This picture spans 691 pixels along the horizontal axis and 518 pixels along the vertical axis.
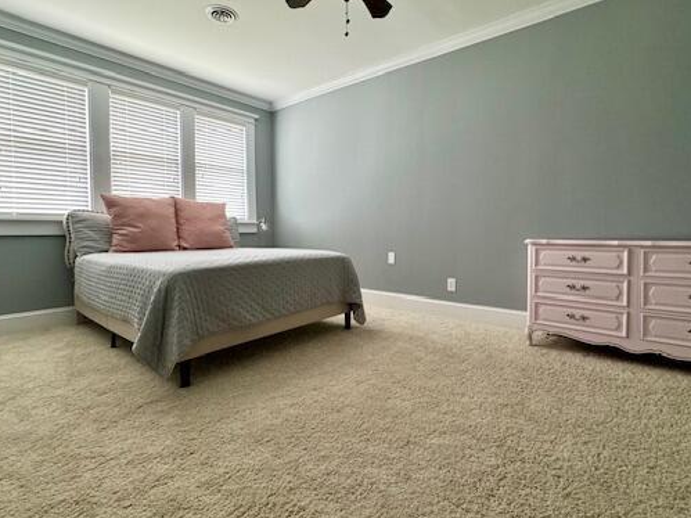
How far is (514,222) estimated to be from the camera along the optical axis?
2616mm

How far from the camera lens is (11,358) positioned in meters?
2.22

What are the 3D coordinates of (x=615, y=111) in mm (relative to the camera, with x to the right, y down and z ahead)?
(1794, -979, 2127)

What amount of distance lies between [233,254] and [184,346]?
3.06 ft

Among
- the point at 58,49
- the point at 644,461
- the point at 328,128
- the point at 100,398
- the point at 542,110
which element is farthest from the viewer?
the point at 328,128

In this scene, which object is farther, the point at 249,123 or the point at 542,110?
the point at 249,123

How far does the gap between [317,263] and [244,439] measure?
4.22 ft

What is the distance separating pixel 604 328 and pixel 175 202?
345cm

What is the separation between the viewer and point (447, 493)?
1.03 m

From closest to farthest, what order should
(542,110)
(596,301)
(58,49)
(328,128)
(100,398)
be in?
(100,398)
(596,301)
(542,110)
(58,49)
(328,128)

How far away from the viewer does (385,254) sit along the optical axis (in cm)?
347

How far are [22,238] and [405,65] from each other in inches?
139

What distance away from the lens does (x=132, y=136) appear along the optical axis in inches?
131

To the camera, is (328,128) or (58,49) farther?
(328,128)

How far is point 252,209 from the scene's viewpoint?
14.4ft

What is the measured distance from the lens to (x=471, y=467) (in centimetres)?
113

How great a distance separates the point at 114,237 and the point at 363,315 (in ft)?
6.85

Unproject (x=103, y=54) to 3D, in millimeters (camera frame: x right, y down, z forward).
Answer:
(-2136, -1821, 3071)

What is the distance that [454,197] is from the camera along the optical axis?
9.61 feet

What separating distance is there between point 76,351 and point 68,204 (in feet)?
4.58

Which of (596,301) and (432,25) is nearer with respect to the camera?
(596,301)

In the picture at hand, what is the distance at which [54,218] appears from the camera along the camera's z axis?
291 centimetres

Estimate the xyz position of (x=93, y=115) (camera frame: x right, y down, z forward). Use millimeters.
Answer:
(-2196, -1267, 3069)
